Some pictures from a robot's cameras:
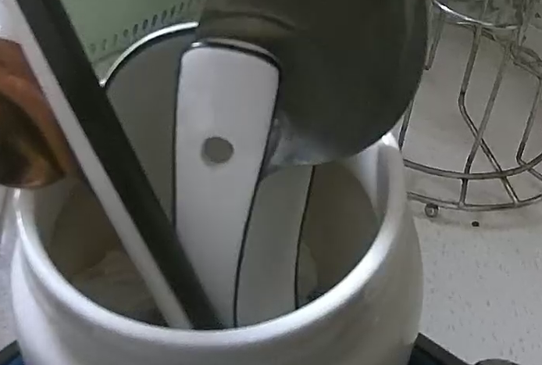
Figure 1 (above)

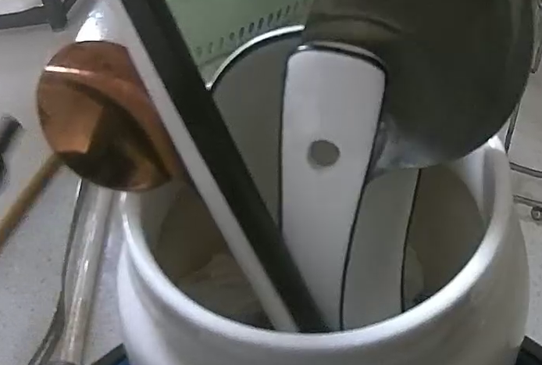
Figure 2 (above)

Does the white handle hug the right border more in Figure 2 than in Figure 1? yes
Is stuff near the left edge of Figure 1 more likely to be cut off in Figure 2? no
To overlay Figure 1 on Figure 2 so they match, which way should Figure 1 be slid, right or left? right
